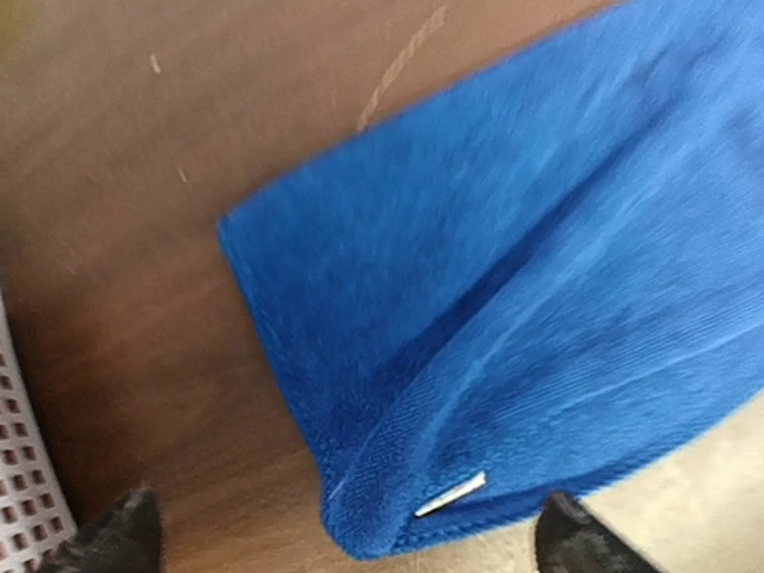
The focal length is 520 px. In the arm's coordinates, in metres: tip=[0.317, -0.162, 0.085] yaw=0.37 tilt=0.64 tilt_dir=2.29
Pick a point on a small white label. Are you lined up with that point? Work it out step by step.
Small white label: at (475, 482)
Spot straight below the gripper: (399, 455)
Error right in the image ≈ 0.024 m
Error up in the image ≈ -0.010 m
Image right, in the arm's axes = (cos(yaw), sin(yaw)) = (cos(0.37), sin(0.37)) = (0.932, 0.362)
Image up, in the arm's axes = (-sin(yaw), cos(yaw)) = (-0.362, 0.932)
Move = error right × image right + error up × image up = 0.024 × (0.932, 0.362) + (-0.010) × (-0.362, 0.932) = (0.026, -0.001) m
New position = tip + move = (0.317, -0.162) + (0.026, -0.001) = (0.343, -0.163) m
Length of the move = √(0.026² + (-0.001)²) = 0.026 m
Lined up (within 0.02 m)? 0.026 ≥ 0.02, so no
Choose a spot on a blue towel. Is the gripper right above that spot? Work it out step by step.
Blue towel: at (526, 285)
Spot straight below the gripper: (399, 455)
Error right in the image ≈ 0.040 m
Error up in the image ≈ 0.054 m
Image right, in the arm's axes = (cos(yaw), sin(yaw)) = (cos(0.37), sin(0.37)) = (0.932, 0.362)
Image up, in the arm's axes = (-sin(yaw), cos(yaw)) = (-0.362, 0.932)
Move = error right × image right + error up × image up = 0.040 × (0.932, 0.362) + 0.054 × (-0.362, 0.932) = (0.018, 0.065) m
New position = tip + move = (0.317, -0.162) + (0.018, 0.065) = (0.335, -0.097) m
Length of the move = √(0.018² + 0.065²) = 0.067 m
Lined up (within 0.02 m)? 0.067 ≥ 0.02, so no
